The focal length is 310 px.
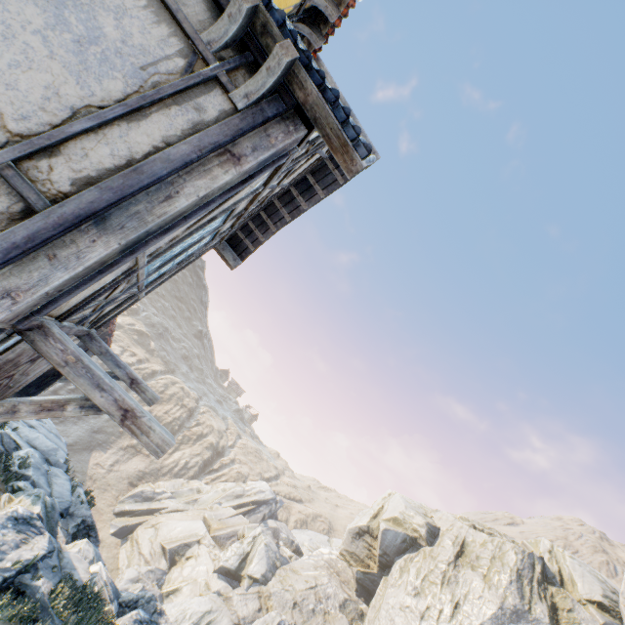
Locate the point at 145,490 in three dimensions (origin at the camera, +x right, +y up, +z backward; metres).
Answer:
(-18.03, -19.30, -33.84)

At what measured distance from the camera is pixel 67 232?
7.14 ft

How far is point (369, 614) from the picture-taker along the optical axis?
24.2 meters

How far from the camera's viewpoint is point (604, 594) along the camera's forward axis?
20.8 meters

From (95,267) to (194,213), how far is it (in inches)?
37.3

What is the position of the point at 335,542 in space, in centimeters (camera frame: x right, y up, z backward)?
(292, -2930, -3981)

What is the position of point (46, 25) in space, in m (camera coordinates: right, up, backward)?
(-1.86, 2.00, -2.19)

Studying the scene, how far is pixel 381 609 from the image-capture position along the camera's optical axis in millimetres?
23203

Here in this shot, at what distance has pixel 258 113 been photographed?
287 centimetres

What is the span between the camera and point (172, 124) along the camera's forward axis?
254 centimetres

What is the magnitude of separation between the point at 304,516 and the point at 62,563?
49.8 meters

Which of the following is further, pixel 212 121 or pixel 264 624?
pixel 264 624

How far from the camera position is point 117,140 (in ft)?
7.68

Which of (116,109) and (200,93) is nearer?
(116,109)

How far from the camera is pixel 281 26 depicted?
2668mm

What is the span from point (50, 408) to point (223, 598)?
30.7 metres

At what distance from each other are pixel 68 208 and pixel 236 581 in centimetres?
3358

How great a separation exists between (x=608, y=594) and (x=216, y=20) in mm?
34671

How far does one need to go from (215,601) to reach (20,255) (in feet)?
103

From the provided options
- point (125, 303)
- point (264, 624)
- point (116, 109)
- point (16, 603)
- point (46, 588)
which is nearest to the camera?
point (116, 109)

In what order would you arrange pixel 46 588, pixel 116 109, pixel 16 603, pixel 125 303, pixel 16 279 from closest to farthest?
pixel 16 279, pixel 116 109, pixel 125 303, pixel 16 603, pixel 46 588

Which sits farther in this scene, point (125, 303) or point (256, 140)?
point (125, 303)

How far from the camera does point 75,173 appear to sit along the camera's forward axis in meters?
2.20
